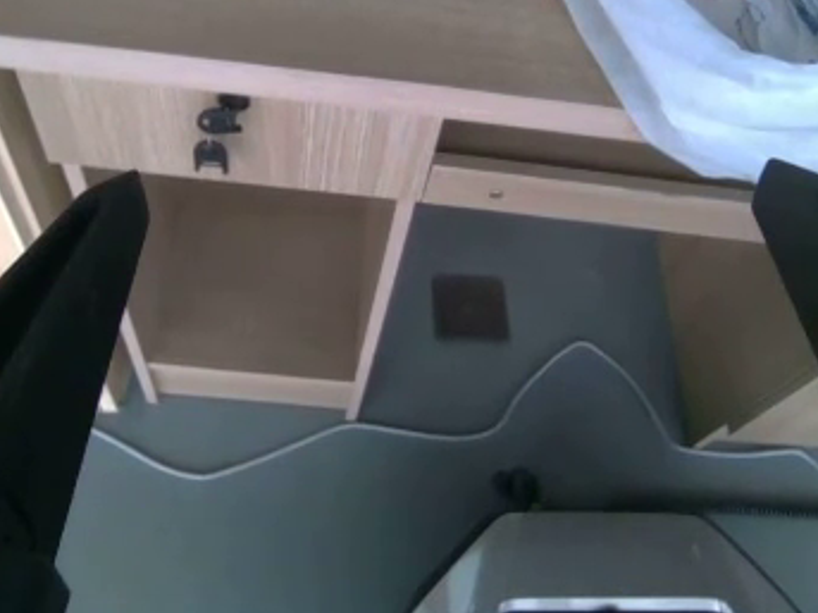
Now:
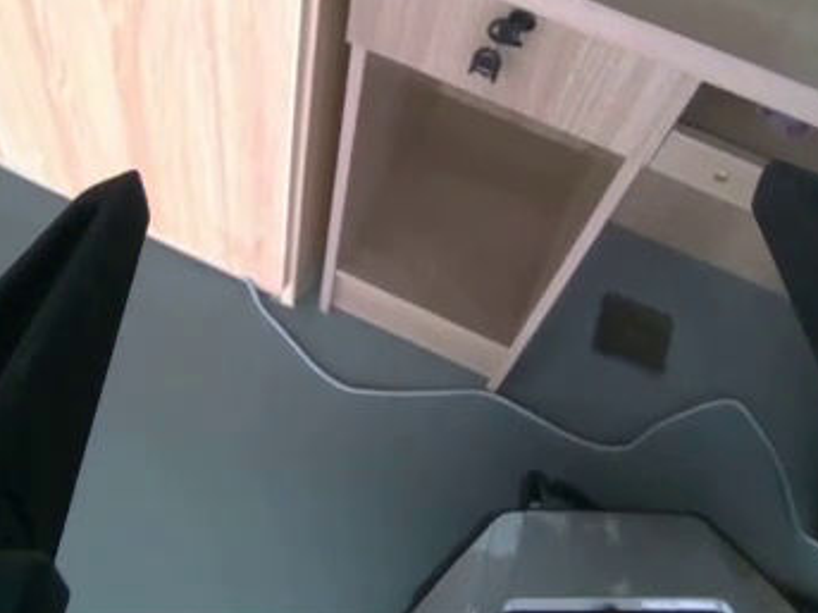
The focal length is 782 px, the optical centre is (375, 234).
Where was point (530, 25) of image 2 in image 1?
[244, 104]
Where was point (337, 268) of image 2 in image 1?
[148, 362]
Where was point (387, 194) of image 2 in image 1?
[178, 259]
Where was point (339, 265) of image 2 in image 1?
[149, 358]
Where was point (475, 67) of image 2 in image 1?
[201, 162]
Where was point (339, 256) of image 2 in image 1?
[145, 350]
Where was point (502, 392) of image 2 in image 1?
[363, 419]
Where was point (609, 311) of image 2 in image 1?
[440, 295]
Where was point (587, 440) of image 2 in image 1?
[457, 434]
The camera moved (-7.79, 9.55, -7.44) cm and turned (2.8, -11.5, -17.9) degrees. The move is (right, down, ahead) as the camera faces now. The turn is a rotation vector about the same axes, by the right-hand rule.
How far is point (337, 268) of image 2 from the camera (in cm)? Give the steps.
Same point in image 1: (148, 362)
Lens distortion: small
With the camera's turn undone = (148, 362) rotated by (-2.8, 11.5, 17.9) degrees = (275, 345)
Parallax in y = 345 - 268 = 77 px
Pixels from centre = 345 - 234 = 111 px
Depth = (focal length * move down - pixels from centre * move ahead) / parallax = (782 * 9.55 - 111 * (-7.44)) / 77 = (7468.1 - (-825.84)) / 77 = 8293.94 / 77 = 107.7 cm
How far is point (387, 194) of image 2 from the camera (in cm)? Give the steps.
Same point in image 1: (178, 259)
Lens distortion: small
With the camera's turn undone = (178, 259) rotated by (-2.8, 11.5, 17.9) degrees = (332, 259)
Parallax in y = 259 - 194 = 65 px
Pixels from centre = 259 - 234 = 25 px
Depth = (focal length * move down - pixels from centre * move ahead) / parallax = (782 * 9.55 - 25 * (-7.44)) / 65 = (7468.1 - (-186)) / 65 = 7654.1 / 65 = 117.8 cm
